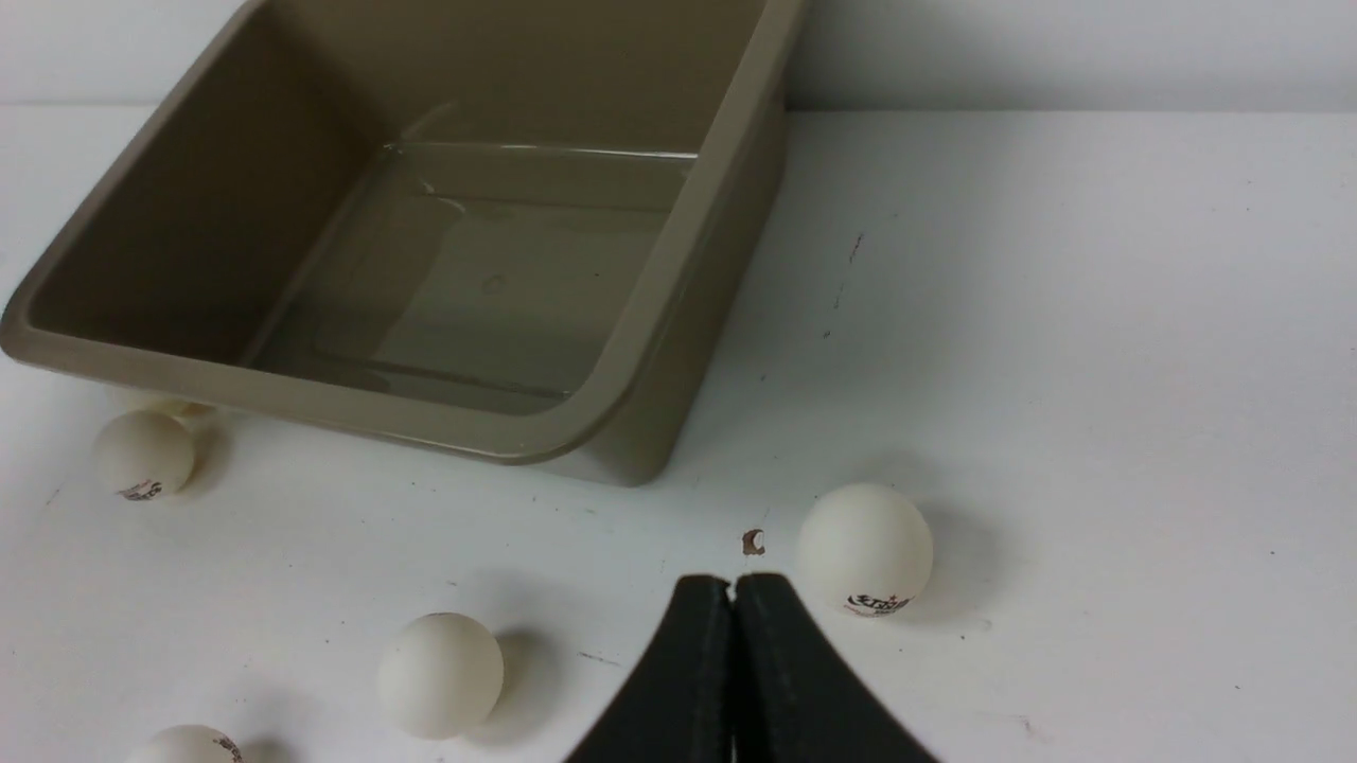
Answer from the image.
Q1. Give me the depth of the table tennis ball near <864, 547>.
A1. About 11 in.

Q2. Is the table tennis ball near <864, 547> small enough across to fit a 1.1 in opening? True or false?
A2. False.

